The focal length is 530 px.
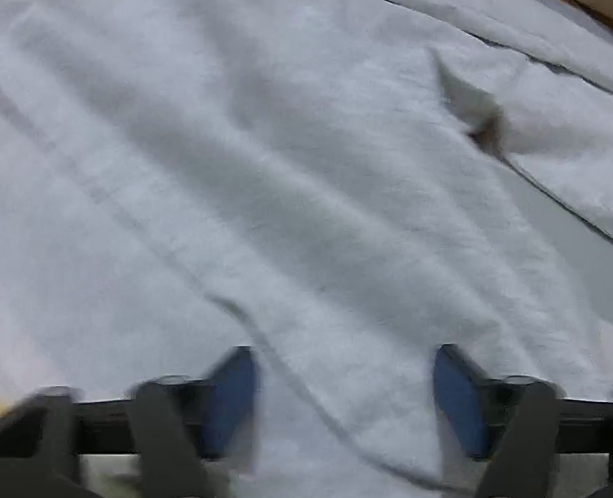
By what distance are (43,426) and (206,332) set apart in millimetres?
76

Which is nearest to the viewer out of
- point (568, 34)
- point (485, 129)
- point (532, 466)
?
point (532, 466)

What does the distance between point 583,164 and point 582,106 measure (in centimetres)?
5.2

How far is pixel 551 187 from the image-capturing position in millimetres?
238

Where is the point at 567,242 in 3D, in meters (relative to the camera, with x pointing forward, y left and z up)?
(0.228, -0.121, 0.002)

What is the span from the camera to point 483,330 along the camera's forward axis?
0.494 feet

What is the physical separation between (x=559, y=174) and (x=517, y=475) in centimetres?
21.5

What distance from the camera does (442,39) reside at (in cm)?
29.0

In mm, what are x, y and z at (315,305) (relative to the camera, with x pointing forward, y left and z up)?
(160, -3, -17)

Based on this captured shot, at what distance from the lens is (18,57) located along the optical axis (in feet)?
0.743

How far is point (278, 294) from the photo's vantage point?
162 millimetres

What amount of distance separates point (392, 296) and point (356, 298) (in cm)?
1.1

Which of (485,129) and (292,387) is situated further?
(485,129)

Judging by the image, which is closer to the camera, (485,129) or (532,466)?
(532,466)

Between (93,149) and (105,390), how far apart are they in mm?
105

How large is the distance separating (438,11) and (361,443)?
0.280 metres

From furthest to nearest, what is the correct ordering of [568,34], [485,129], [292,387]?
[568,34] → [485,129] → [292,387]

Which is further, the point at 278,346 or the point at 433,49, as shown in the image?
the point at 433,49

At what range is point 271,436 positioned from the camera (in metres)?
0.141

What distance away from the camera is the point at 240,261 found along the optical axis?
6.60 inches

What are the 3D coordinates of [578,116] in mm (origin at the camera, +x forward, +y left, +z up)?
(268, -153, 75)

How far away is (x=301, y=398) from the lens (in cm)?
14.7

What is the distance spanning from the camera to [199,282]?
0.532 feet
